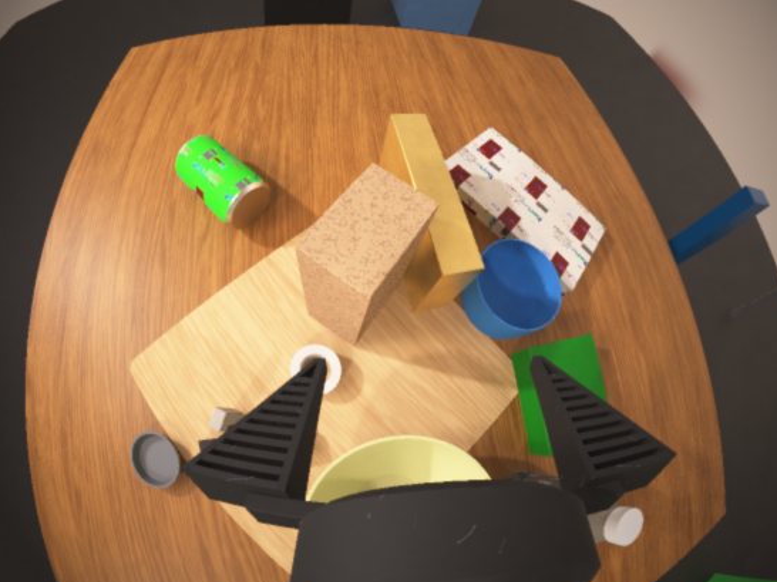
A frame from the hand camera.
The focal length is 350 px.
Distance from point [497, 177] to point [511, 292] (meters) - 0.164 m
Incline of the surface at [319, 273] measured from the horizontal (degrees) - 90°
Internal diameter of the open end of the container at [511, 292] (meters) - 0.105 m
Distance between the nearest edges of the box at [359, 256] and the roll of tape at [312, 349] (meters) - 0.019 m
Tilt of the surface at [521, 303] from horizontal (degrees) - 0°
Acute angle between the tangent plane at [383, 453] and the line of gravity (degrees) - 32°
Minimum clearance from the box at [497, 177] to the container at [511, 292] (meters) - 0.018 m
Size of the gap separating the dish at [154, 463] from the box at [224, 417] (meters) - 0.063 m
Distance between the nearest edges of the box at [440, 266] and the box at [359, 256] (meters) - 0.007 m
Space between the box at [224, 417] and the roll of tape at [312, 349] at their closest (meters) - 0.064 m
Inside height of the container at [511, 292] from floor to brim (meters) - 0.050 m
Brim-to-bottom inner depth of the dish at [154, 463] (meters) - 0.011 m
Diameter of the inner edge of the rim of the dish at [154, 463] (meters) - 0.055 m
